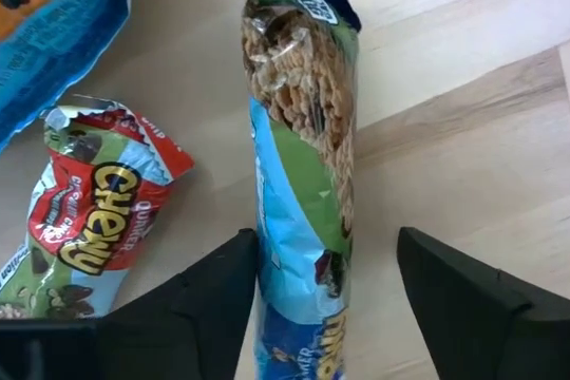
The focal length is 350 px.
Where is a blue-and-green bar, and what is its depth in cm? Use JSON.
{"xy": [300, 211], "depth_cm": 8.1}
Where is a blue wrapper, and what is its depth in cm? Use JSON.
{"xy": [31, 73], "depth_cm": 7.9}
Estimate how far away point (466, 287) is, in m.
0.07
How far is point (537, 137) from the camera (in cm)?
9.4
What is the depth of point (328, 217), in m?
0.08
